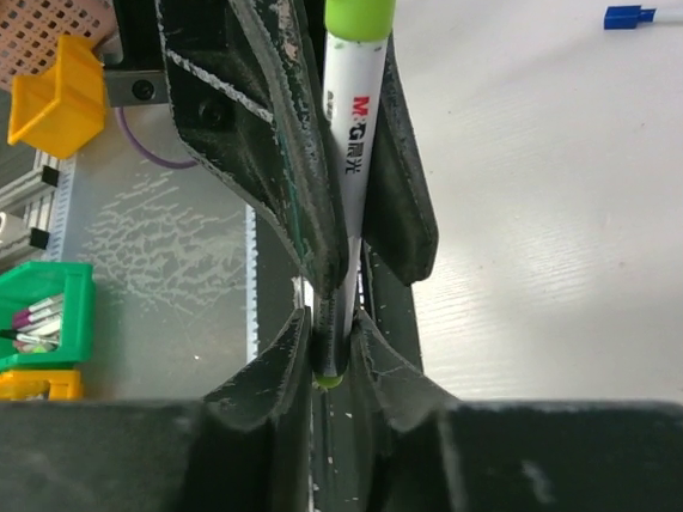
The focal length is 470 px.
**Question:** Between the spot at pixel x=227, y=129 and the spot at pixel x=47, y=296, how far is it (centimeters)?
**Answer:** approx. 59.6 centimeters

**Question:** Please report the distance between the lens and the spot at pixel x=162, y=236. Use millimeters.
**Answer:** approx. 556 millimeters

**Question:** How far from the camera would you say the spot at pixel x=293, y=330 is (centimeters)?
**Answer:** approx. 12.0 centimeters

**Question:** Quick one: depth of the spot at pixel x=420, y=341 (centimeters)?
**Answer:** approx. 36.9 centimeters

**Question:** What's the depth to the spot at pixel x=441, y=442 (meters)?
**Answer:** approx. 0.039 meters

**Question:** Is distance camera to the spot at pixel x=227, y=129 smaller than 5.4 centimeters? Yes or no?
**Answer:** no

